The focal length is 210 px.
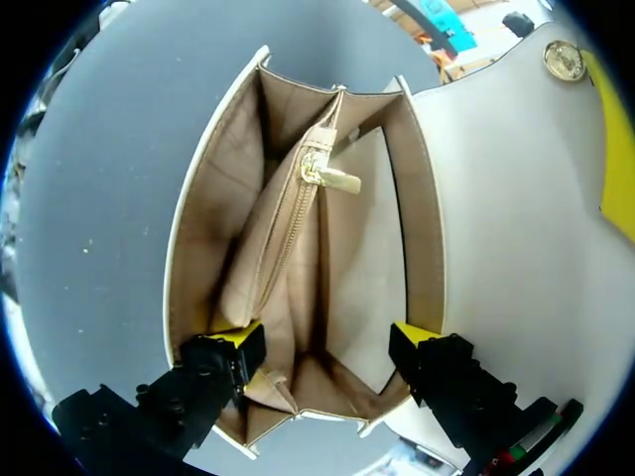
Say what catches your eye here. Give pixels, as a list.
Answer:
- metal snap [563, 59]
- bag [203, 198]
- central zip pocket [289, 239]

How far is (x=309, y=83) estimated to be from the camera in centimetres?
18.1

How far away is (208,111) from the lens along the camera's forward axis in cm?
13.2

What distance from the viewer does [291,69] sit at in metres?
0.17

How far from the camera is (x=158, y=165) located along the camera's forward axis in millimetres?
115

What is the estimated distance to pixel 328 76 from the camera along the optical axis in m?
0.20

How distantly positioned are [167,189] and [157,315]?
10.0 centimetres

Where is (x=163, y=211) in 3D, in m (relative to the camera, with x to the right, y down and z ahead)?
(-0.125, -0.027, 0.123)

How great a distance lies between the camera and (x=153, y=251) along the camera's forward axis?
0.392 feet

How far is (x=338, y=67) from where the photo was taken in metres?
0.20

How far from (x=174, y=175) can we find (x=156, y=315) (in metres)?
0.11

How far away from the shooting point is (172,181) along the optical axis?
0.12 metres

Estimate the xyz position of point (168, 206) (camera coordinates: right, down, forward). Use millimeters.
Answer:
(-122, -31, 125)

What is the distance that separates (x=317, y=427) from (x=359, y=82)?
1.579 ft

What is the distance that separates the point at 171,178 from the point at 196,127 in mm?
49
